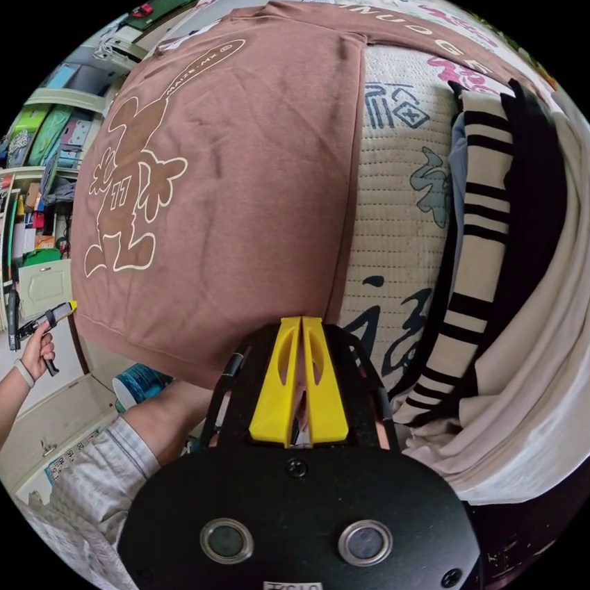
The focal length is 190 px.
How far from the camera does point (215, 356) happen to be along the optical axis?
219 millimetres

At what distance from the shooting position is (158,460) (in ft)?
0.795

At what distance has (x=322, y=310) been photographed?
192mm

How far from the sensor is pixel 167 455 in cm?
27.3

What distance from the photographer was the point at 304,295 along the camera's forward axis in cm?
19.2

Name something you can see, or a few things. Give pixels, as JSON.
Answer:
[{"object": "pink long sleeve", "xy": [244, 182]}, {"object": "bed", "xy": [401, 204]}]
